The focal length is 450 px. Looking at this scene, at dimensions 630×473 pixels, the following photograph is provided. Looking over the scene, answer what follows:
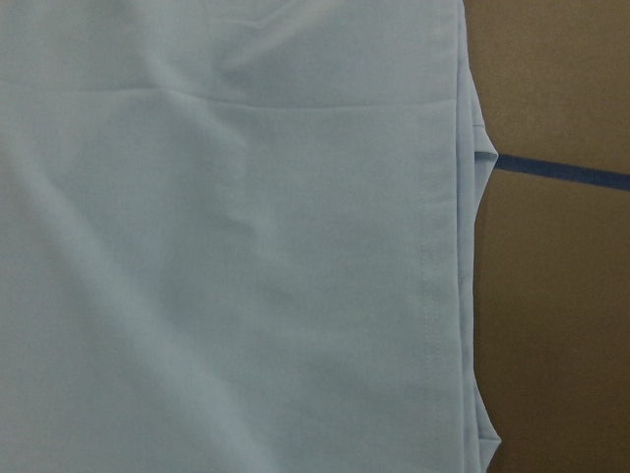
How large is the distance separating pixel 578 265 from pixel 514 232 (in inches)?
1.54

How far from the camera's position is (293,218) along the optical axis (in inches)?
10.92

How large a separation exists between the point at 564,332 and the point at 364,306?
0.111 meters

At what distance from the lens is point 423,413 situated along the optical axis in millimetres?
249

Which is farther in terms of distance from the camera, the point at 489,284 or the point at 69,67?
the point at 69,67

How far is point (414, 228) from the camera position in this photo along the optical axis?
0.892ft

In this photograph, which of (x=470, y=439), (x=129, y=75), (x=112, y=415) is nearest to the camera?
(x=470, y=439)

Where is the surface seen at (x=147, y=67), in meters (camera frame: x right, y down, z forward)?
(-0.116, -0.115, 0.313)

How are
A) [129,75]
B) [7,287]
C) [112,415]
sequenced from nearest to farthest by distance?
[112,415] < [7,287] < [129,75]

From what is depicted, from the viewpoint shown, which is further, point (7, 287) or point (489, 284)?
point (7, 287)

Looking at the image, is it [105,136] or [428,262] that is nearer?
[428,262]

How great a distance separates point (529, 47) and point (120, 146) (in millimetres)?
271

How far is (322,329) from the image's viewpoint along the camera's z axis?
0.262 meters

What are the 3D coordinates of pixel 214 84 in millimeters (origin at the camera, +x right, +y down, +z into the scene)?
(-68, -101, 305)

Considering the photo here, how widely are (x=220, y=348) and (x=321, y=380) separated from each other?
0.062 m

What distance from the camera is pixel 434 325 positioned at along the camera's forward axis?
25.8 centimetres

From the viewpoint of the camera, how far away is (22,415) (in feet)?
0.892

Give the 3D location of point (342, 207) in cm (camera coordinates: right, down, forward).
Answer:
(1.6, -1.7, 27.7)

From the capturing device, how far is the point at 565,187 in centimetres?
26.8

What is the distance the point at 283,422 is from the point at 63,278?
0.541ft

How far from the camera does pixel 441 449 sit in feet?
0.802

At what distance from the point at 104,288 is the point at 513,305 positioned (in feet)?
0.804

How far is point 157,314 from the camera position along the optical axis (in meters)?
0.277
